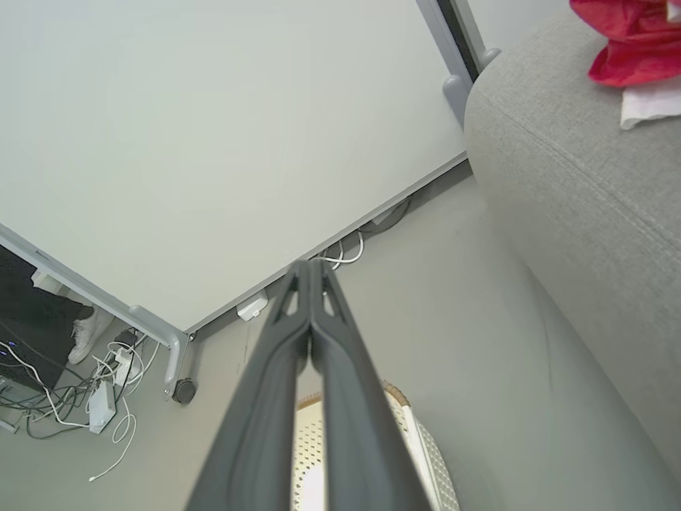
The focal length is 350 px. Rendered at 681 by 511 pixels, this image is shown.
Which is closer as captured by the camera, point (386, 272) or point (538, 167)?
point (538, 167)

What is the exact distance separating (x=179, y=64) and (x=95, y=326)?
1.549m

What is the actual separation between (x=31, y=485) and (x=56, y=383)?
1.571 feet

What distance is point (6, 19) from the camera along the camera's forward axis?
0.497m

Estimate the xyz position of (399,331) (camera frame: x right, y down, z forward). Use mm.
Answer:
(112, 147, 688)

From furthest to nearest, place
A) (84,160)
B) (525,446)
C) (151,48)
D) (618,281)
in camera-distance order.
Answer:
(84,160) > (151,48) > (525,446) > (618,281)

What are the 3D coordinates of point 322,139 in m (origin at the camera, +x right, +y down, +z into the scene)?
(-0.039, -0.242, 0.717)

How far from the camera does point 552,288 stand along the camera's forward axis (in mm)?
380

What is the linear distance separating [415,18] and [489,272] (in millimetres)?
471

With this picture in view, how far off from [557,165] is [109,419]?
140.3cm

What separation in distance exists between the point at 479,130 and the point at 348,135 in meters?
0.365

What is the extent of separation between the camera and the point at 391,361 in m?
0.654

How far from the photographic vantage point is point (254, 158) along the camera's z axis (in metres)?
0.718

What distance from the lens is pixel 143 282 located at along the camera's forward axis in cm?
88.2

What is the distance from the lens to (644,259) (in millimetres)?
209

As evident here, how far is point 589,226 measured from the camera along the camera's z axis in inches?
9.78

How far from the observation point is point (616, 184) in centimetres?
23.1

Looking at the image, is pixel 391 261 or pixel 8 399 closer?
pixel 391 261

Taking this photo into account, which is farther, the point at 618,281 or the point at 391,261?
the point at 391,261

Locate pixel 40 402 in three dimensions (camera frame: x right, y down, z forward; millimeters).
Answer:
(-1446, 710, 1518)

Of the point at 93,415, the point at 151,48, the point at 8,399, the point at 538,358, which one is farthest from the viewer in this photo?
the point at 8,399

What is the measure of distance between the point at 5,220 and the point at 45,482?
39.09 inches

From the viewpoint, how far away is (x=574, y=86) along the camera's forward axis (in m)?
0.289
